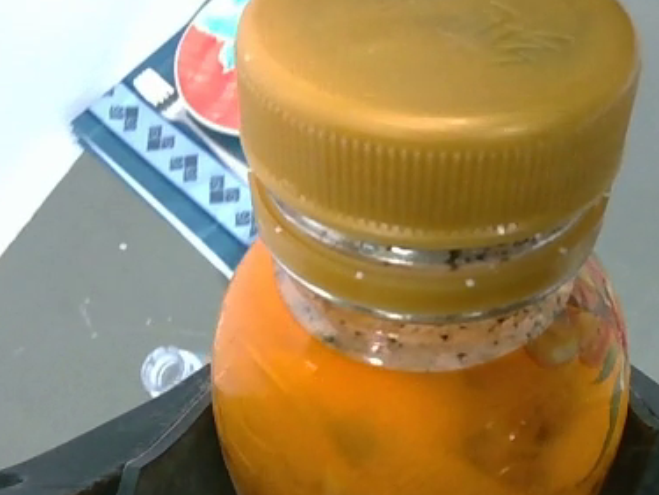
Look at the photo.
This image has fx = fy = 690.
I need to know if pixel (631, 2) is closer than 90 cm to the camera.

Yes

Tell me the distance between the camera and pixel (645, 7). Report lengths in cm.

Approximately 67.1 cm

Which is nearest the camera out of pixel (187, 455) and pixel (86, 422)?

Pixel (187, 455)

Report the point-to-point distance between pixel (208, 415) and pixel (631, 2). Report lengths in cm.

Approximately 71.7 cm

